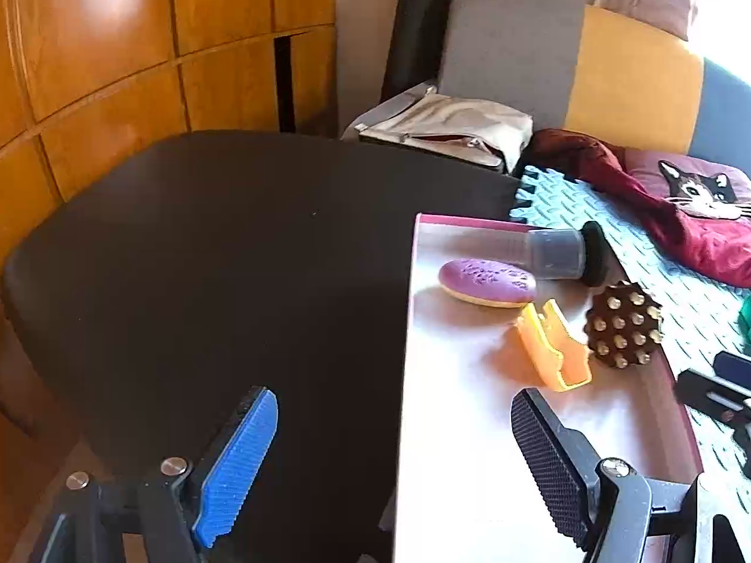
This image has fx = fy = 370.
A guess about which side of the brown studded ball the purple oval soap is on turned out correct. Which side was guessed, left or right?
left
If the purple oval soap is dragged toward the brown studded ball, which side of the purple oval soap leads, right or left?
right
